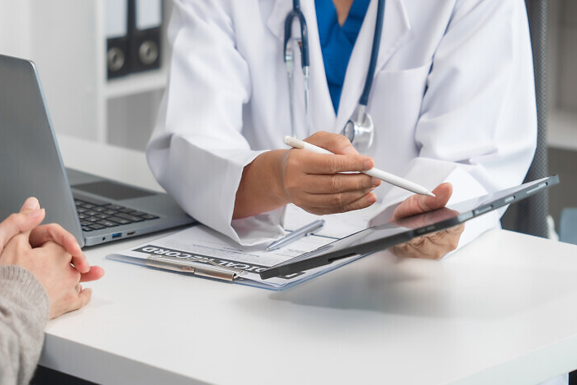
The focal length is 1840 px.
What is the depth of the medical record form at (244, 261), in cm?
197.3
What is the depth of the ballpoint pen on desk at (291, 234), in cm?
204.9
